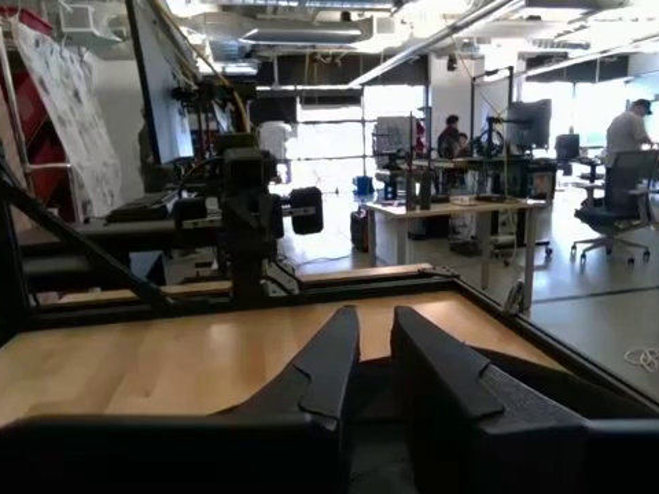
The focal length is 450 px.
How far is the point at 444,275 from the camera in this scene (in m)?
0.845

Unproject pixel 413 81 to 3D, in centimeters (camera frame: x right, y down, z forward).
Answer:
(98.5, -192.7, 521.8)

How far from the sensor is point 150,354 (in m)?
0.601

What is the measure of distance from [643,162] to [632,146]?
210 millimetres

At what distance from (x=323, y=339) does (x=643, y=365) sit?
2.826 metres

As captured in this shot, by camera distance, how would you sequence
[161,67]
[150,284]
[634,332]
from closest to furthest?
1. [150,284]
2. [161,67]
3. [634,332]

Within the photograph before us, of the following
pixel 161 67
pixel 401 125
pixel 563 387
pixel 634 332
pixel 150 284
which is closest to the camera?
pixel 563 387

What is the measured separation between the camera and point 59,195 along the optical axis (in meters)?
2.461

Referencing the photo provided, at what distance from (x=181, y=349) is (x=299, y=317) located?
187 millimetres

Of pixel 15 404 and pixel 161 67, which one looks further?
pixel 161 67

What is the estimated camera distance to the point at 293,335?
64.4cm

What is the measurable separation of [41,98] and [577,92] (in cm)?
526.3

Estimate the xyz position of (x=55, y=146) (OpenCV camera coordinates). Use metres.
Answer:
(-1.514, -0.558, 2.472)

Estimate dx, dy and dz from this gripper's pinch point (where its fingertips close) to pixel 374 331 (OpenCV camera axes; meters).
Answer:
(0.053, 0.103, 0.540)

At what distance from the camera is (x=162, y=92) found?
1070 mm

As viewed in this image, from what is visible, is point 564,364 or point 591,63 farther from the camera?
point 591,63

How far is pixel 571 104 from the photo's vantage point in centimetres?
517.3

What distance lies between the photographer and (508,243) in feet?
14.911

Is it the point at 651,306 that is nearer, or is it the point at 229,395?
the point at 229,395

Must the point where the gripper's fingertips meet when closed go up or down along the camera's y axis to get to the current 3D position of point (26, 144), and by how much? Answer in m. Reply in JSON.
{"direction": "up", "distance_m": 0.559}

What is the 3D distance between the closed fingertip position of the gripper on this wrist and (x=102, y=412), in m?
0.465

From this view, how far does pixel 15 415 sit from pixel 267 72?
205.50 inches

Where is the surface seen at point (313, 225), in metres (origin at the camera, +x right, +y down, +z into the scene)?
(-0.021, -0.029, 0.618)

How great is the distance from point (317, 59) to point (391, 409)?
5.323 metres

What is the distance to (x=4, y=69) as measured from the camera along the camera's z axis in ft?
7.223

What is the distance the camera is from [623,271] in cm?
379.3

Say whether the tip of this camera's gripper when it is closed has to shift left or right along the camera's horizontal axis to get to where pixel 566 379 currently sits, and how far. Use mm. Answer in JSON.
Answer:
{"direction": "right", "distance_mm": 240}
